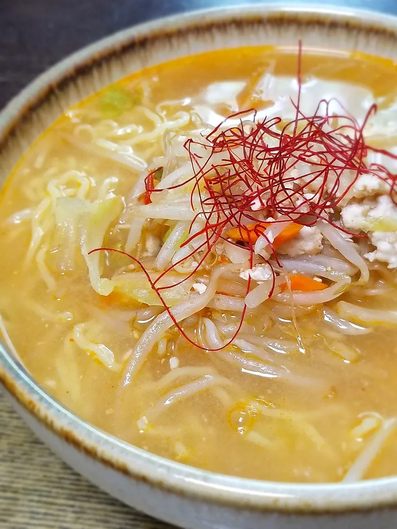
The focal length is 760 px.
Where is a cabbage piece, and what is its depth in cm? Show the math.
Pixel: (96, 239)
Opposite edges: (94, 289), (103, 200)
Size in pixels = sqrt((103 - 94)**2 + (289 - 200)**2) = 89 px
True size ~ 3.1 cm
Depth = focal length * true size / size in pixels = 760 * 3.1 / 89 = 26.5 cm
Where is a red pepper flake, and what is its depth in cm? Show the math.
Pixel: (150, 185)
Opposite edges: (145, 204), (154, 169)
Size in pixels = sqrt((154 - 145)**2 + (204 - 169)**2) = 36 px
True size ~ 1.3 cm
Depth = focal length * true size / size in pixels = 760 * 1.3 / 36 = 27.4 cm
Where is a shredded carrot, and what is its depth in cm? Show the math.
Pixel: (260, 229)
Opposite edges: (226, 233), (301, 229)
Size in pixels = sqrt((301 - 226)**2 + (233 - 229)**2) = 75 px
True size ~ 2.5 cm
Depth = focal length * true size / size in pixels = 760 * 2.5 / 75 = 25.3 cm
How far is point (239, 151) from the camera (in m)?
0.269
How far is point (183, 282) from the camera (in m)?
0.246
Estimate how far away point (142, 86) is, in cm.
33.4
